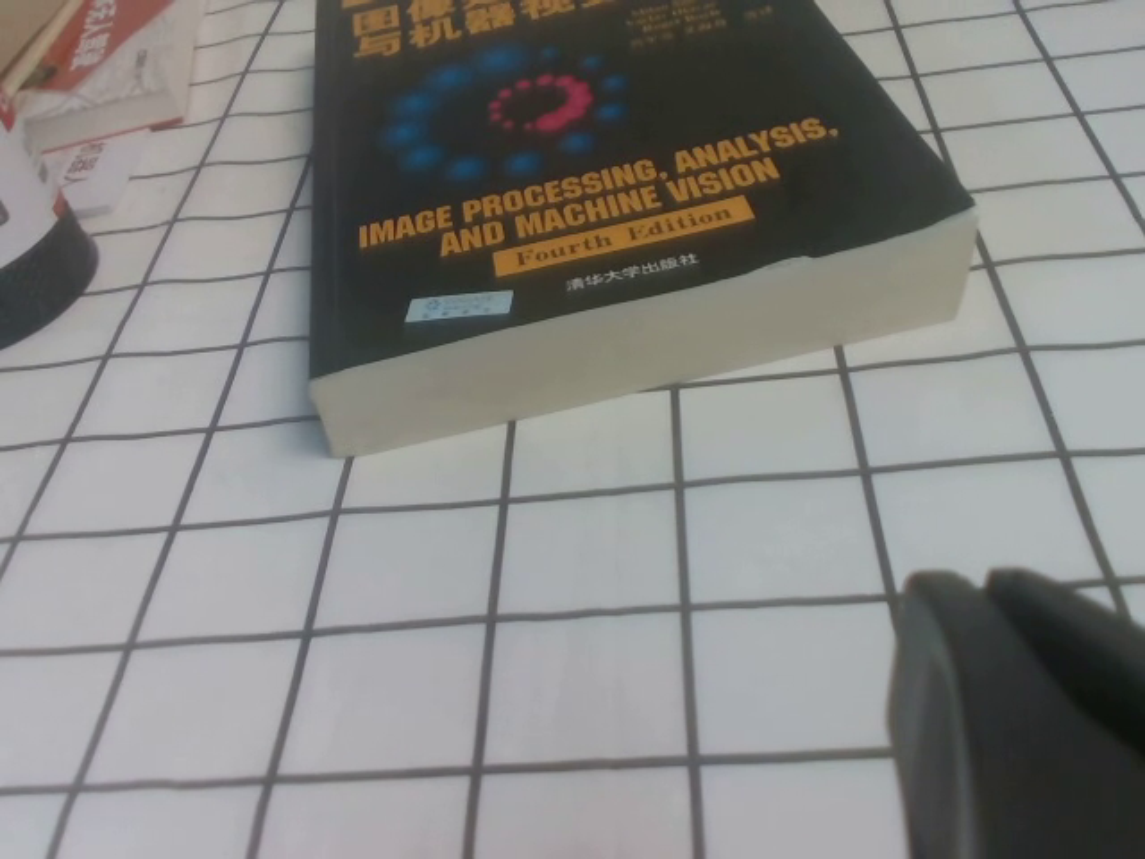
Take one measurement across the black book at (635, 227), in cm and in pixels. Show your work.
Actual size ≈ 20.6 cm
Opposite edges: (313, 227), (974, 227)
Apparent size = 974 - 313 = 661 px
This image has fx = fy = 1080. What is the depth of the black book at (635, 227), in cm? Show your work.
Distance = focal length * actual size / apparent size = 1080 * 20.6 / 661 = 33.7 cm
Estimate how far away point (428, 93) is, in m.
0.41
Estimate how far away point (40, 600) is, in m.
0.31
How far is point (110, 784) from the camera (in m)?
0.26
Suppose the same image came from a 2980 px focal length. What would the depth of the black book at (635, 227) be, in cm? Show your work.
Distance = focal length * actual size / apparent size = 2980 * 20.6 / 661 = 92.9 cm
